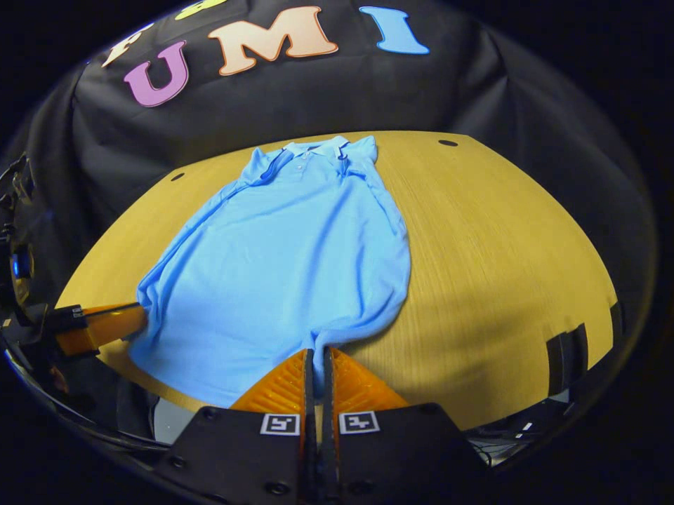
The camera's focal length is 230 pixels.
The depth of the point at (327, 290) is 21 centimeters.
As for the point at (333, 180) and the point at (198, 233), the farther away is the point at (333, 180).
The camera is separated from the point at (131, 280) by 24 centimeters.
In this image, the depth of the point at (199, 210) is roughly 34 centimeters.
Taking depth into account, the point at (131, 280) and the point at (359, 269) are 35 centimeters apart.
From the look of it, the point at (359, 269) is 22 centimeters from the camera.
The distance from the point at (449, 254) to the point at (333, 180) is 23 centimeters.
